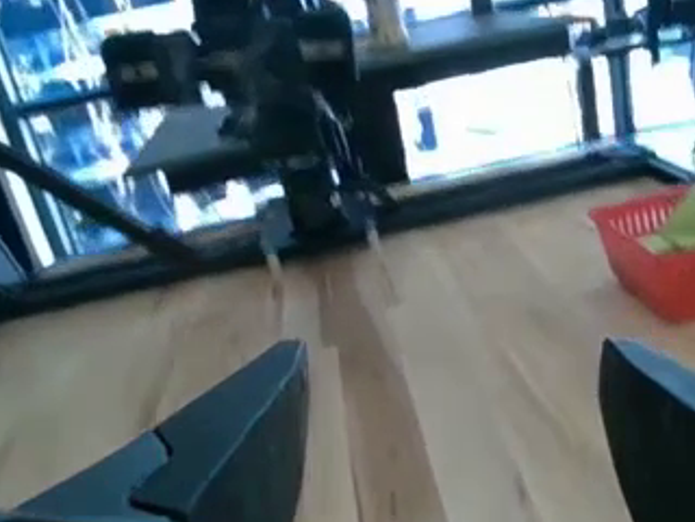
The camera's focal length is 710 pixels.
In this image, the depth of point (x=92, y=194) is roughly 0.739 metres.
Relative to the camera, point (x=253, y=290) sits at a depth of 0.680 metres.
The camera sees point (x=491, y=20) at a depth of 1.452 metres.
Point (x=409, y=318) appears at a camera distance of 0.553 metres.
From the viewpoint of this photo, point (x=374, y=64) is 1.187 metres away.
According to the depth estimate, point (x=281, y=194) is 0.747 metres from the camera.
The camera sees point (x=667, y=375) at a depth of 0.088 metres.
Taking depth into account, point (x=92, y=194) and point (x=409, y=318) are 0.380 metres apart.
